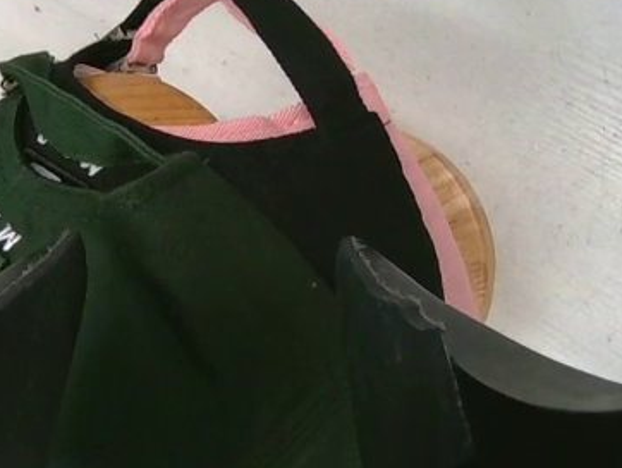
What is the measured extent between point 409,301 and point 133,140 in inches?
3.18

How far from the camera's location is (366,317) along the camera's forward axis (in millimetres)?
121

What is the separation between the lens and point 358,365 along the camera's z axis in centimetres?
13.1

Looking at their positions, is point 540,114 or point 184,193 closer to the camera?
point 184,193

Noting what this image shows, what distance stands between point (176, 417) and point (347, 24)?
288 mm

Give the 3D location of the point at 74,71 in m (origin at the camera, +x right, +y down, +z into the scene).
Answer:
(-0.071, -0.049, 0.193)

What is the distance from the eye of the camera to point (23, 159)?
0.555 ft

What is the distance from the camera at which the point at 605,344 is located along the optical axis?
13.18 inches

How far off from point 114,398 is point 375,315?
7.0cm

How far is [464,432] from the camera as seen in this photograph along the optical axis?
72 mm

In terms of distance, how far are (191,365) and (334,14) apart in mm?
287

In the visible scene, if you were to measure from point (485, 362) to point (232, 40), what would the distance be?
1.212ft

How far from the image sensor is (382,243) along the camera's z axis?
0.605ft

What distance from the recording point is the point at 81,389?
150 millimetres

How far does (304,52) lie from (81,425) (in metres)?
0.111

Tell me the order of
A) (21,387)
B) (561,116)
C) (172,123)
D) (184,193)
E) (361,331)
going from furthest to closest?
(561,116) > (172,123) > (184,193) > (361,331) > (21,387)

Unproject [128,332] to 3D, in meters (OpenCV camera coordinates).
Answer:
(-0.041, 0.022, 0.151)

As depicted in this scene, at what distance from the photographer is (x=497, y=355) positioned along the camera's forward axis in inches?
3.47

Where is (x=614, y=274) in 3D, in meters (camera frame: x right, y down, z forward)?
(0.141, 0.018, 0.332)

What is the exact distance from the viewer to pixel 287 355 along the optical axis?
16.2 centimetres

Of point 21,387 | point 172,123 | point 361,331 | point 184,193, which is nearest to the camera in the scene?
point 21,387

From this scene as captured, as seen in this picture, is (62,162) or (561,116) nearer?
(62,162)

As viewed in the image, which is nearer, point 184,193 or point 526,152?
point 184,193
